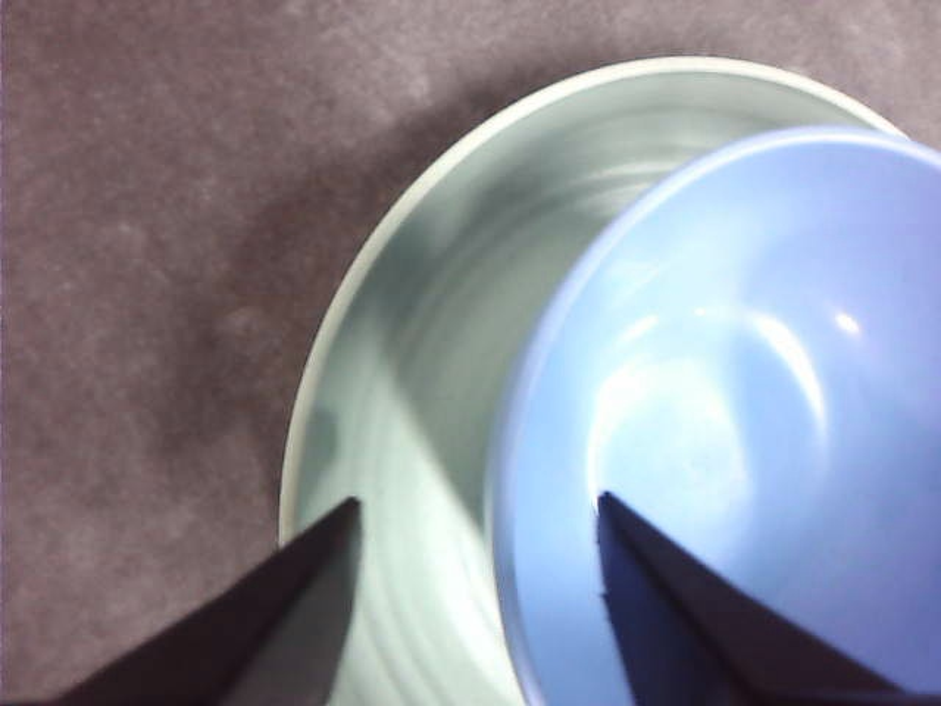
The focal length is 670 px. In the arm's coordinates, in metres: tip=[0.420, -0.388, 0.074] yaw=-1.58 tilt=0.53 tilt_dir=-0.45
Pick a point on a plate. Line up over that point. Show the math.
Plate: pixel (446, 290)
Going straight down, the gripper lands at: (486, 514)
Gap right in the image: about -0.002 m
Gap up in the image: about 0.047 m
Image right, in the arm's axes = (cos(yaw), sin(yaw)) = (cos(-1.58), sin(-1.58)) = (-0.009, -1.000)
Image up, in the arm's axes = (-sin(yaw), cos(yaw)) = (1.000, -0.009)
Move = gap right * image right + gap up * image up = -0.002 * (-0.009, -1.000) + 0.047 * (1.000, -0.009) = (0.047, 0.002) m
Goal = tip + move = (0.420, -0.388) + (0.047, 0.002) = (0.467, -0.386) m
Distance to move = sqrt(0.047^2 + 0.002^2) = 0.047 m
Lined up already (within 0.02 m)? 0.047 >= 0.02, so no
